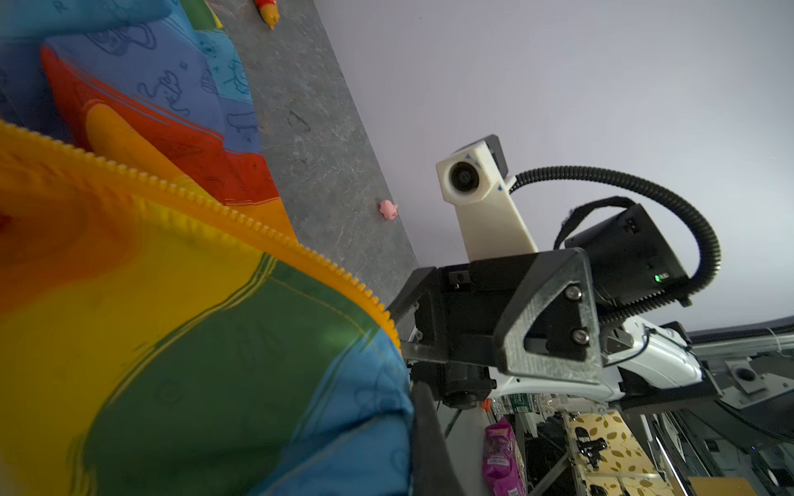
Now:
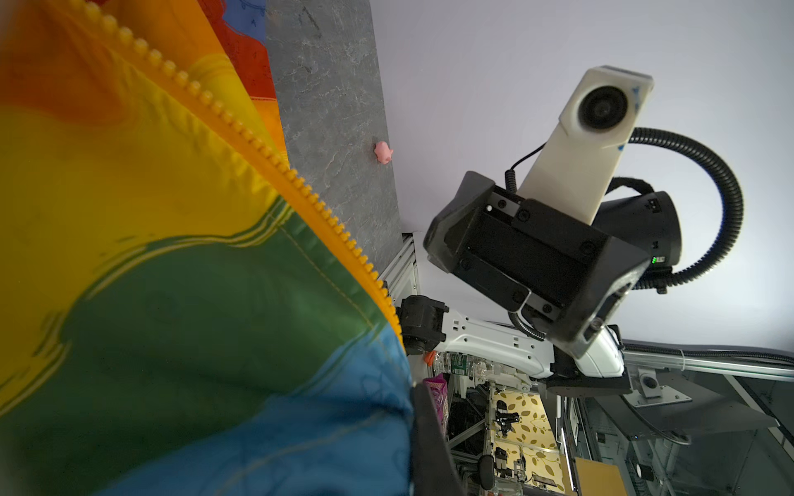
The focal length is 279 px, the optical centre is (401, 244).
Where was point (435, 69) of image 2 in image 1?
[418, 121]
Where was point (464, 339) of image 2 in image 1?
[517, 380]
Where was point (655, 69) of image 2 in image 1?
[629, 59]
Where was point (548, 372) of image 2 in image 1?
[619, 393]
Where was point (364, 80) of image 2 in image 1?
[356, 151]
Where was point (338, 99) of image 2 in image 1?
[336, 177]
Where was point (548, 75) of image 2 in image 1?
[526, 95]
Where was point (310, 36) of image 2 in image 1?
[300, 132]
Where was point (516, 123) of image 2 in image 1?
[508, 146]
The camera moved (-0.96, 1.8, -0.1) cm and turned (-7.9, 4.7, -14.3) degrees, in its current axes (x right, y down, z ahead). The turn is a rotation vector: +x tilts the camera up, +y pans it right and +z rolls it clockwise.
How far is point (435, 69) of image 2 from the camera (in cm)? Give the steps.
In image 1: (418, 121)
Lens distortion: small, but non-square pixels can throw off triangulation
Estimated depth ≈ 61.2 cm
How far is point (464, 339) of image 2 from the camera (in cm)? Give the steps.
In image 1: (517, 380)
Lens distortion: small, but non-square pixels can throw off triangulation
Estimated depth ≈ 44.9 cm
